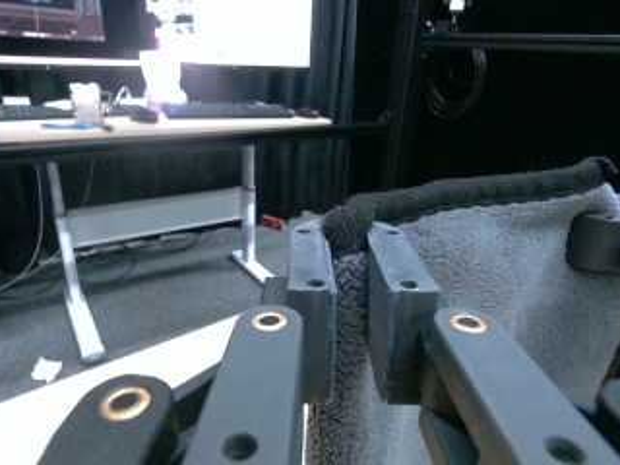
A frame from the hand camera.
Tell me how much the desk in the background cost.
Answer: I can't tell the desk's price from the photo.
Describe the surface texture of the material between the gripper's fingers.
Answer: Soft, fluffy and fleecy
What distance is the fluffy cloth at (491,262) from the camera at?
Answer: ~0.151 m
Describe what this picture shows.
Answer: A dark robotic gripper holds up a grey cloth by its darker edge, with a desk carrying monitors and keyboards in the background.
